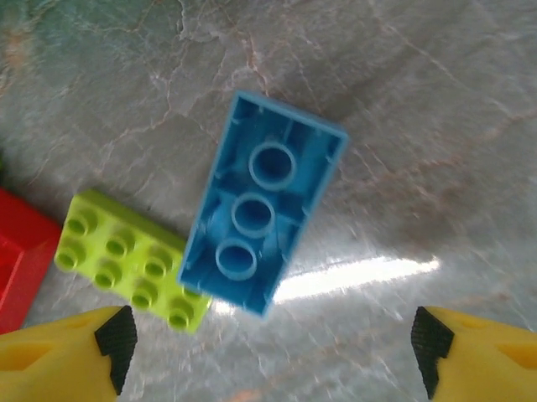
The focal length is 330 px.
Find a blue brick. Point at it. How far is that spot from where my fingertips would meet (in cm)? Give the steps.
Where the fingertips would meet: pixel (273, 321), depth ≈ 9.3 cm
Blue brick: pixel (278, 155), depth ≈ 9.4 cm
Ahead = object depth − fingertip depth = 9.4 − 9.3 = 0.1 cm
Right of the fingertips ≈ 0.2 cm
Down from the fingertips ≈ -4.7 cm
Straight-line distance = √(ahead² + right² + down²) = √(0.1² + 0.2² + (-4.7)²) = 4.7 cm
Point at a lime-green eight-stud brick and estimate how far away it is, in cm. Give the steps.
Position in the image: (129, 257)
Edge pixels: (65, 222), (210, 300)
Apparent size = √((210 − 65)² + (300 − 222)²) = 165 px
Actual size ≈ 6.0 cm
Distance from the camera = focal length × actual size ÷ apparent size = 330 × 6.0 ÷ 165 = 12.0 cm
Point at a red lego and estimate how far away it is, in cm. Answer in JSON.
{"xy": [28, 234], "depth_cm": 12.0}
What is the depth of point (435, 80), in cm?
9.7
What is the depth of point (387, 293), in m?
0.12
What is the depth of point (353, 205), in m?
0.11
